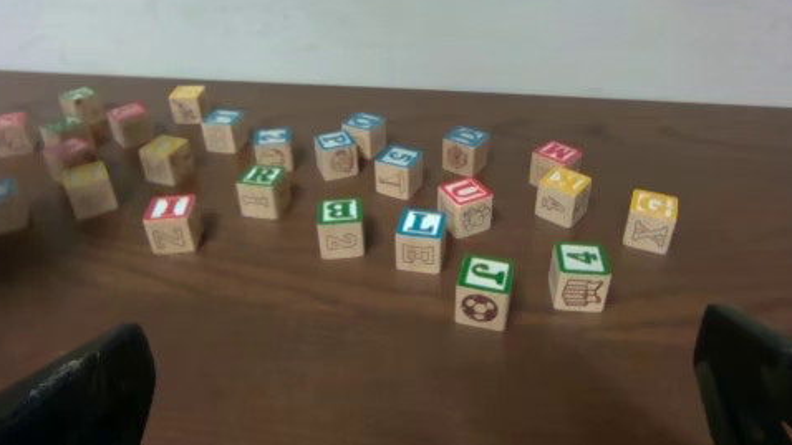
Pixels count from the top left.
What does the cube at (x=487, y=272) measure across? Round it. 3 cm.
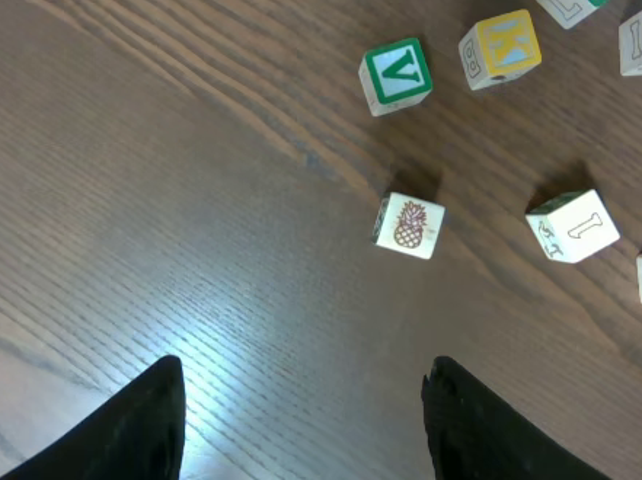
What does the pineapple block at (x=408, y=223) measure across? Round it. 3 cm.
